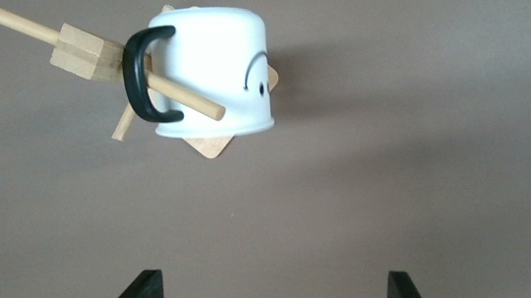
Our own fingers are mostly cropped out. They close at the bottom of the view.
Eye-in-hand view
How far off is the black handle from the hand's fingertips, in inches? Roughly is fine. 6
How far off is the cup from the hand's fingertips, in inches? Roughly is fine. 6
